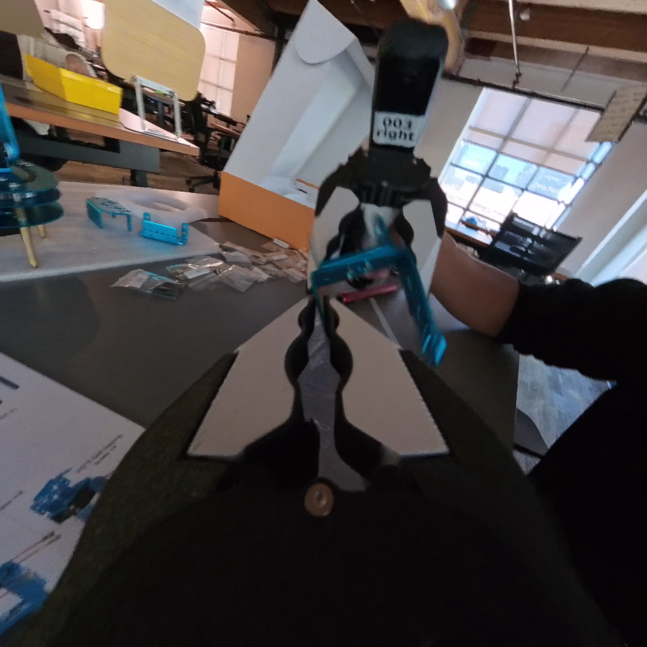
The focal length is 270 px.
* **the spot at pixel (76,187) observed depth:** 45 centimetres.
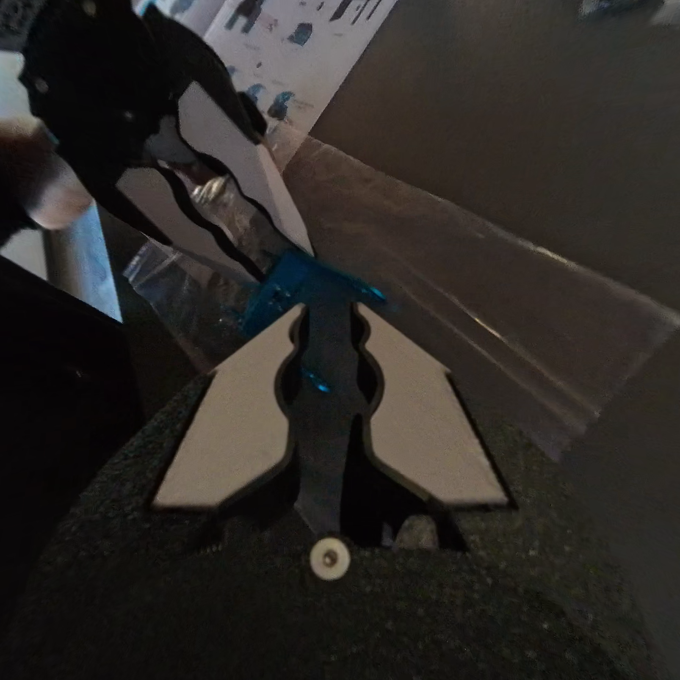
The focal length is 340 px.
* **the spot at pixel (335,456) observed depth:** 18 centimetres.
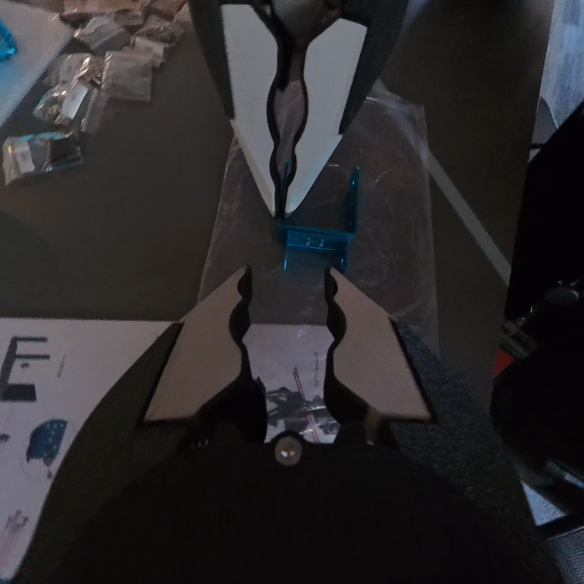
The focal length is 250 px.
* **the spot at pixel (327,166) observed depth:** 21 centimetres.
